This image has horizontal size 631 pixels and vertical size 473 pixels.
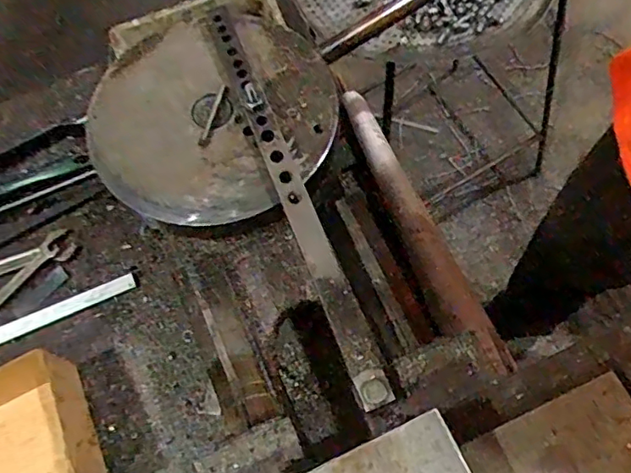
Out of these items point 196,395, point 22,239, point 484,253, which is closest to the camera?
point 196,395

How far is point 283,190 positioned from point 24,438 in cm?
32.7

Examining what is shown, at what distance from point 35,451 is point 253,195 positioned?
0.30 metres

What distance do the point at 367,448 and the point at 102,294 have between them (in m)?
0.35

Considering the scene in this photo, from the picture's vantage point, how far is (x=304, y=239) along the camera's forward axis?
1.242 feet

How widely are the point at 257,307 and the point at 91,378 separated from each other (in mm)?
203

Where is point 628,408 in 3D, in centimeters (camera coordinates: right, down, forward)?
(18.1, 9.9, 31.4)

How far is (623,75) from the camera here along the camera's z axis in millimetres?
538

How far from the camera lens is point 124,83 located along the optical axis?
45.6cm

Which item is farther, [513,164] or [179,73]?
[513,164]

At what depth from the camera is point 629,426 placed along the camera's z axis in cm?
31.1

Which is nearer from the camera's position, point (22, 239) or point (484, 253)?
point (22, 239)

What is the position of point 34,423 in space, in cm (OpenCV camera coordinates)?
(-24.4, 16.3, 50.2)

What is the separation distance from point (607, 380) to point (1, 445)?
0.49 meters

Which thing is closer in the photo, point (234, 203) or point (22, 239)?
point (234, 203)

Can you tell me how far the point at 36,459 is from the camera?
0.49 m

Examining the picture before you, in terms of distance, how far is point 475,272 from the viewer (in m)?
1.26

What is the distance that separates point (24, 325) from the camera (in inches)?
21.24

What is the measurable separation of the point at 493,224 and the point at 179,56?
3.270 ft

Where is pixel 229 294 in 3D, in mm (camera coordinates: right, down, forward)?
(-63, 42, 418)

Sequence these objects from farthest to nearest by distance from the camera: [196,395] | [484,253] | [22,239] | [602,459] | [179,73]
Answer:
[484,253], [22,239], [196,395], [179,73], [602,459]

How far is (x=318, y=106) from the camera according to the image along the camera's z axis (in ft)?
1.43

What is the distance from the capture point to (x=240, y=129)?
0.43 metres
